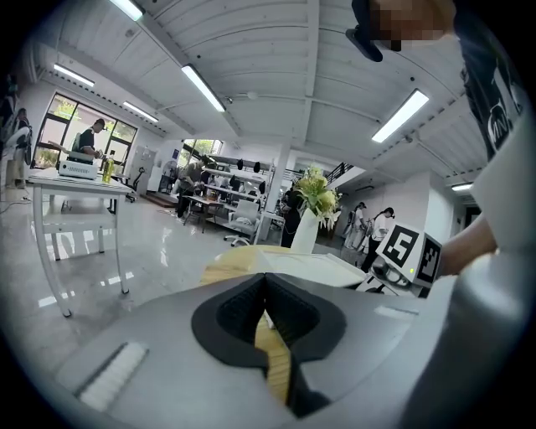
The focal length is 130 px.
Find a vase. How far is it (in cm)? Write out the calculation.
Location: (311, 222)
Endpoints: (297, 229), (317, 234)
Span in pixels = √((317 − 297)² + (234 − 229)²) = 21 px
Real span ≈ 6.9 cm
Distance = focal length × real span / span in pixels = 130 × 6.9 / 21 = 42.7 cm
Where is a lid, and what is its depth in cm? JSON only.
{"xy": [315, 266], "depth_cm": 27.6}
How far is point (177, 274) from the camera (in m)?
1.273
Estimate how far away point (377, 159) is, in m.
2.716
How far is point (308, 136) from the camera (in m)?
3.032
